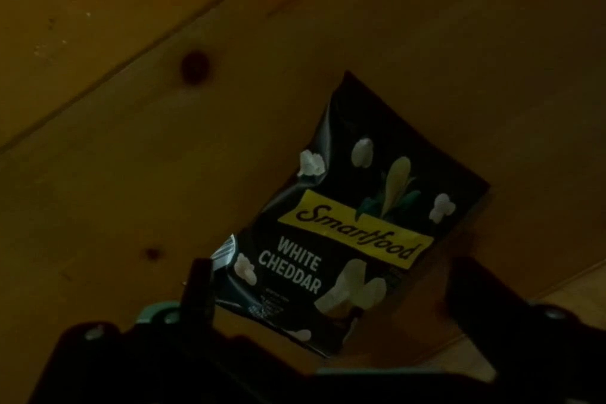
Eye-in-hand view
> For my lab report, what is the width of the packet at 379,194 in metres?
0.147 meters
> Estimate how far from the lens the packet at 379,194 is. Give it in metres.
0.253 meters
